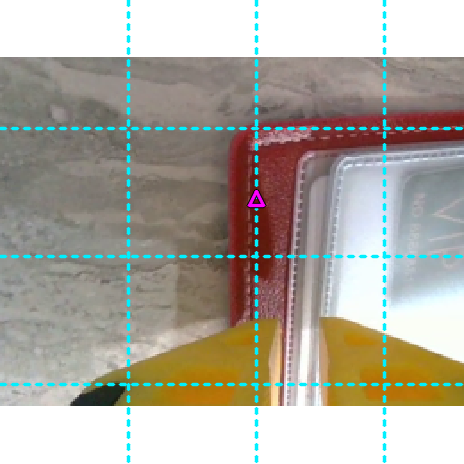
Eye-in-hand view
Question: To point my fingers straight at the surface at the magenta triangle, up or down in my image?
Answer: up

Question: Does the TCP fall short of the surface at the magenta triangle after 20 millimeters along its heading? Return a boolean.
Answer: false

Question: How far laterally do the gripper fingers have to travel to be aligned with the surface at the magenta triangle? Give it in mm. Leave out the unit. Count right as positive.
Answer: -9

